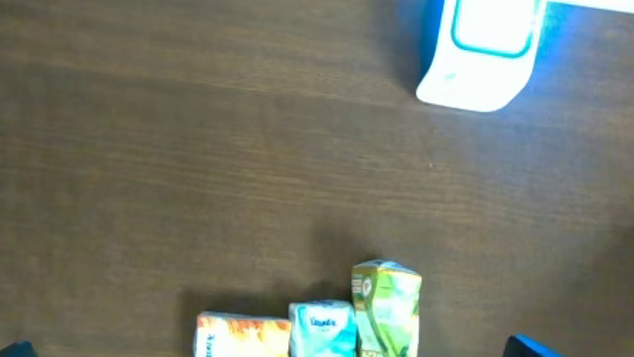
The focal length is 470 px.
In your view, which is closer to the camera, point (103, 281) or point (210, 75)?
point (103, 281)

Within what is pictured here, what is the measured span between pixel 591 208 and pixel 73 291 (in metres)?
0.489

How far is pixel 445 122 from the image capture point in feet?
1.559

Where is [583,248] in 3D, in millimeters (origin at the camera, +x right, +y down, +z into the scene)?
(254, 68, 466)

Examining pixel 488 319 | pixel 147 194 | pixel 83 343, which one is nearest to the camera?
pixel 83 343

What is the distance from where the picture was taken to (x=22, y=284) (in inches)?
14.22

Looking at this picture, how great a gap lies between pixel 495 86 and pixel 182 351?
36.2 centimetres

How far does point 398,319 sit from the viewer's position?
36.9 centimetres

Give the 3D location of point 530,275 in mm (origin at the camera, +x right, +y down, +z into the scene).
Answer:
(197, 92, 448)

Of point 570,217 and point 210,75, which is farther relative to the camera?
point 570,217

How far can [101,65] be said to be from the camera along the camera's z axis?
425 millimetres

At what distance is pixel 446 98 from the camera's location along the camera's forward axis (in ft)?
1.534

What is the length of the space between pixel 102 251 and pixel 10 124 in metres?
0.145

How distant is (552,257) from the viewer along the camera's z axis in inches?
18.01

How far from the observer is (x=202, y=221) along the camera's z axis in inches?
15.91

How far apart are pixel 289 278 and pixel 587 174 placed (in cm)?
31.9

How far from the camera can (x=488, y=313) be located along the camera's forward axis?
430 millimetres

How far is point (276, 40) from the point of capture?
0.465m

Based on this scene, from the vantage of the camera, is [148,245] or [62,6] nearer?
[148,245]

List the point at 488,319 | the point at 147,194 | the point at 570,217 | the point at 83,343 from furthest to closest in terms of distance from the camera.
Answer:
the point at 570,217 > the point at 488,319 > the point at 147,194 > the point at 83,343

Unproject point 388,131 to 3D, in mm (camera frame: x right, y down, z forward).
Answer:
(67, -45, 461)

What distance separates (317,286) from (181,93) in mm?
218

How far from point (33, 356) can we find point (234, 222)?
322mm
